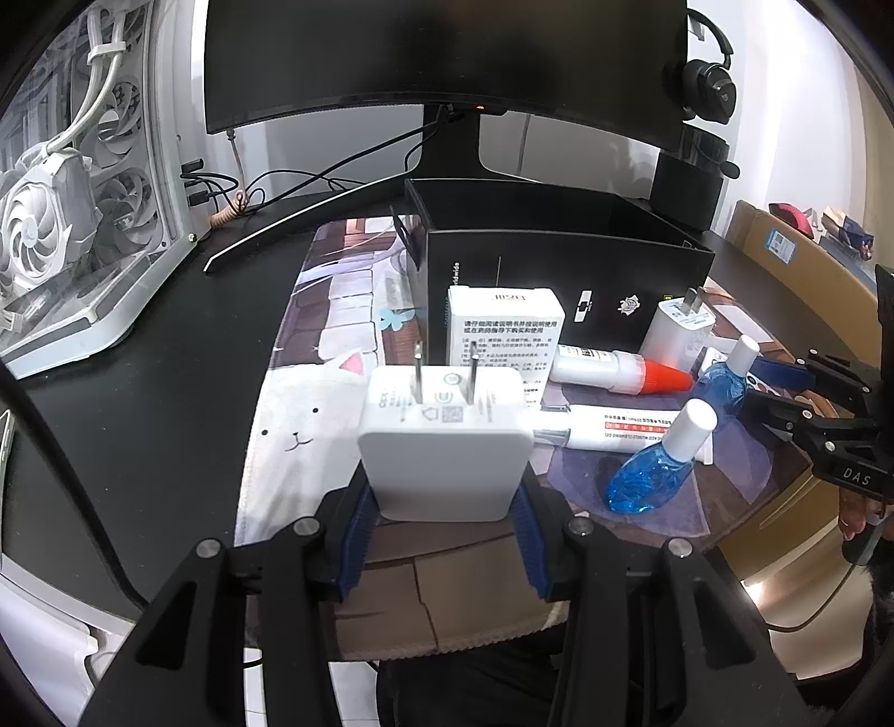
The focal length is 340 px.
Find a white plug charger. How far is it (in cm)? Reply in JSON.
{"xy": [445, 448], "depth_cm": 8.4}
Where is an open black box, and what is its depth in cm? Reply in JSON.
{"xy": [559, 269], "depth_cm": 14.5}
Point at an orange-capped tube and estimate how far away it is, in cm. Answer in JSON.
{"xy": [615, 367], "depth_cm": 15.4}
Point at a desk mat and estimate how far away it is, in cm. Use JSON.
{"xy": [313, 437], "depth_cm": 14.1}
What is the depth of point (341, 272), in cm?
25.7
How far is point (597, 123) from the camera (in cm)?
31.4
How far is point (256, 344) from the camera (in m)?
0.19
